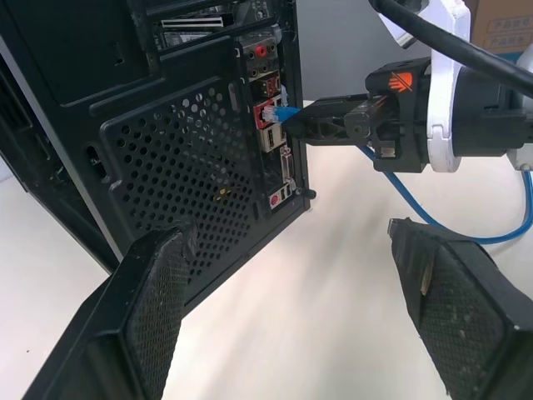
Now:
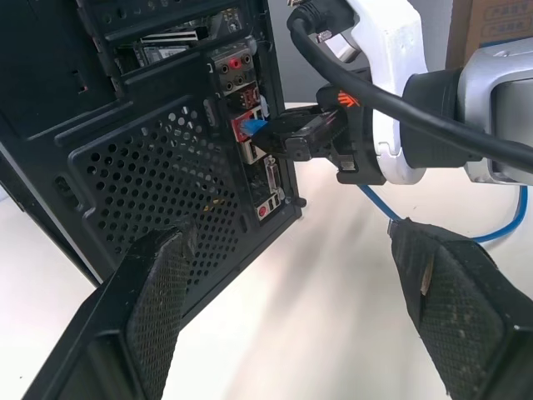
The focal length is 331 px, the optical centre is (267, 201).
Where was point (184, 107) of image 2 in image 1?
[211, 89]
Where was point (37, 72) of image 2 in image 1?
[80, 41]
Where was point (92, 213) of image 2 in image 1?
[118, 186]
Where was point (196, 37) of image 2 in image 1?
[221, 24]
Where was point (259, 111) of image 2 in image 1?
[279, 100]
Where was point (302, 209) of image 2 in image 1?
[311, 201]
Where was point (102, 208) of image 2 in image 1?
[128, 182]
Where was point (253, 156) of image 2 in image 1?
[270, 144]
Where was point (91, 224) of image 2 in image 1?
[116, 197]
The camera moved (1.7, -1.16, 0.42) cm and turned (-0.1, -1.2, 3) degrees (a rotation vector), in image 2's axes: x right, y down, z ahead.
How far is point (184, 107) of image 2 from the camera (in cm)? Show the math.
Match in image 1: (211, 89)
Lens distortion: small
Corrected for the turn = (211, 89) rotated by (0.1, 1.2, -3) degrees = (212, 92)
Parallax in x = 212 - 184 = 28 px
Pixels from centre = 212 - 267 = -55 px
Depth = (focal length * move right - pixels from centre * move ahead) / parallax = (331 * 1.7 - (-55) * 0.42) / 28 = (562.7 - (-23.1)) / 28 = 585.8 / 28 = 20.9 cm
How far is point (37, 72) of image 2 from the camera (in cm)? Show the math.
Match in image 1: (80, 41)
Lens distortion: small
Corrected for the turn = (80, 41) rotated by (0.1, 1.2, -3) degrees = (81, 52)
Parallax in x = 81 - 37 = 44 px
Pixels from centre = 81 - 267 = -186 px
Depth = (focal length * move right - pixels from centre * move ahead) / parallax = (331 * 1.7 - (-186) * 0.42) / 44 = (562.7 - (-78.12)) / 44 = 640.82 / 44 = 14.6 cm
